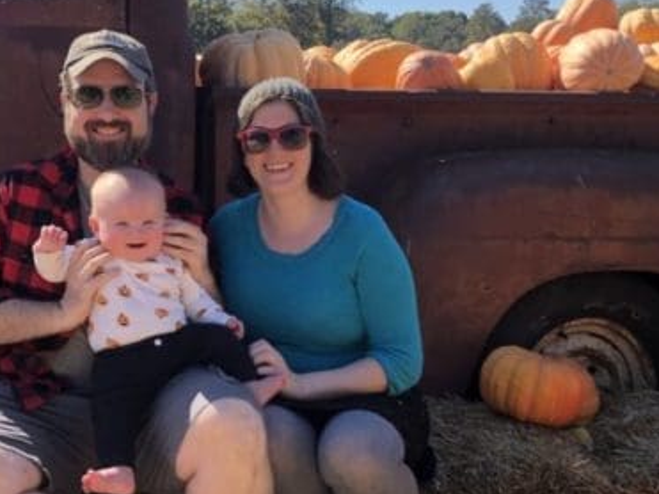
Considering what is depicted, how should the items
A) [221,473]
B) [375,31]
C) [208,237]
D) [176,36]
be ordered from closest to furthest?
1. [221,473]
2. [208,237]
3. [176,36]
4. [375,31]

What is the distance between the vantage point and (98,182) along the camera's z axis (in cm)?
258

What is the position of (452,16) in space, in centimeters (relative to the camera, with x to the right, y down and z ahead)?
(460, -870, 4036)

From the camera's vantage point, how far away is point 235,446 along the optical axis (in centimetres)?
245

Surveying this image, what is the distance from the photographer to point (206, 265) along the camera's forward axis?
2.80 m

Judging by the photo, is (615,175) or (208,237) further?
(615,175)

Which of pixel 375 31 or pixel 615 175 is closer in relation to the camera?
pixel 615 175

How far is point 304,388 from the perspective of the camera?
8.92ft

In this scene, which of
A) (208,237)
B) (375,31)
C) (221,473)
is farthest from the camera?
(375,31)

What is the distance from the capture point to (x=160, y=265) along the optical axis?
2.66 metres

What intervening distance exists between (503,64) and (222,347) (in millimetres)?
1872

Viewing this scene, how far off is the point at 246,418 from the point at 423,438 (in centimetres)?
62

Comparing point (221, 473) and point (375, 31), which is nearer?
point (221, 473)

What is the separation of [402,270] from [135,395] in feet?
2.56

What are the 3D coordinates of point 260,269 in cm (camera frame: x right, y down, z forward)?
(-19, 6, 286)

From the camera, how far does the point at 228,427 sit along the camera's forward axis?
2443 millimetres

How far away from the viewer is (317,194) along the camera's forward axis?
9.44 ft

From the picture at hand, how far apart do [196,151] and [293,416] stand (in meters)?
1.26

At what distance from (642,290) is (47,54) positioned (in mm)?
2230

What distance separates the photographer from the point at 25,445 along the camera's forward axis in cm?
251

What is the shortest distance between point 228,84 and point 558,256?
1267mm

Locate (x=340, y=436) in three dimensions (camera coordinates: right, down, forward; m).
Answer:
(0.03, 0.47, 2.58)

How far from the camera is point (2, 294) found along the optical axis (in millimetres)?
2662
